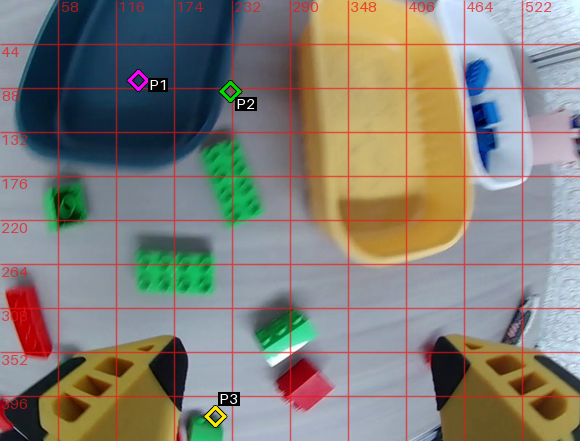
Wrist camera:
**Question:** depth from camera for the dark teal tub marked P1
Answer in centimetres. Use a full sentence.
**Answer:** The dark teal tub marked P1 has a depth from the camera of 21.1 cm.

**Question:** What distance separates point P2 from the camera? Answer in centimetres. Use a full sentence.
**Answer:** Measured from the camera, point P2 is 24.4 cm away.

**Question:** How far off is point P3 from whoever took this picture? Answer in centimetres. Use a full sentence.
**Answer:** The range from the camera to point P3 is 24.2 cm.

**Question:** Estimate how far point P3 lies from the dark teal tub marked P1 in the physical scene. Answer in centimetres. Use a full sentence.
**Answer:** The distance from the dark teal tub marked P1 to point P3 is 32.0 cm.

